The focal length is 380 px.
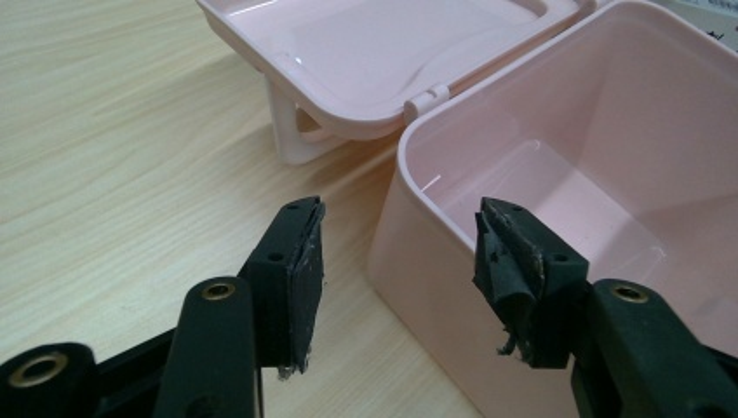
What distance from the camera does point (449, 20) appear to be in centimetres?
24.6

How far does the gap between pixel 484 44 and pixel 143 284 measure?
0.814 ft

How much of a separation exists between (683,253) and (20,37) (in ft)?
1.819

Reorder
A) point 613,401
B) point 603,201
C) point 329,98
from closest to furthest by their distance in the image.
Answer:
1. point 613,401
2. point 329,98
3. point 603,201

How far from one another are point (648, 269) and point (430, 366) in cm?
19.0

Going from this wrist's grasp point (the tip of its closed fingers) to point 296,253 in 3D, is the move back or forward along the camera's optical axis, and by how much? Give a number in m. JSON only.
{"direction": "back", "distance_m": 0.034}

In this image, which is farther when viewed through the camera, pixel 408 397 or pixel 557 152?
pixel 557 152

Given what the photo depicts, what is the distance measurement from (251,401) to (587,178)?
1.118ft

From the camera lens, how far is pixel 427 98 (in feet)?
0.515

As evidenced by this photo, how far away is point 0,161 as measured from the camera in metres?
0.254

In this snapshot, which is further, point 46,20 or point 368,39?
point 46,20

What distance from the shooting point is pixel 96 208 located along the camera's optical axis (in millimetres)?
247

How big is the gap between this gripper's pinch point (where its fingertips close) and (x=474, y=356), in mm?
105

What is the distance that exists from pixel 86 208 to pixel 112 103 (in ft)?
0.302

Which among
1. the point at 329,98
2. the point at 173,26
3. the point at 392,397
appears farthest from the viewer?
the point at 173,26

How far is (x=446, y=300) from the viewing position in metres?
0.173

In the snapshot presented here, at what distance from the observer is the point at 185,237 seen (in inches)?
9.69

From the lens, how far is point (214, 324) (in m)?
0.062

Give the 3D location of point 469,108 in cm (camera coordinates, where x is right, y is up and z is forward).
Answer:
(4.8, 4.8, 18.2)

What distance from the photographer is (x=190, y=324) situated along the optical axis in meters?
0.062

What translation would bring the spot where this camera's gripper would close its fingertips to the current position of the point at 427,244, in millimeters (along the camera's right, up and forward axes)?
(14, -7, 41)

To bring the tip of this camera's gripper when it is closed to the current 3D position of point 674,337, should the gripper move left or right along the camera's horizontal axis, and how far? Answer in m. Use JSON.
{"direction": "right", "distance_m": 0.038}

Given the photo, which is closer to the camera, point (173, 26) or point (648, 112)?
point (648, 112)

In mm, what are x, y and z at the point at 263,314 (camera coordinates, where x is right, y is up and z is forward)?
(-21, -21, 76)

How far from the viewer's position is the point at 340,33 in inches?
8.78

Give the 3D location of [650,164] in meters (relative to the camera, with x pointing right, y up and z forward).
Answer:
(0.206, 0.033, 0.274)

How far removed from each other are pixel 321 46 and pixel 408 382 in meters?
0.202
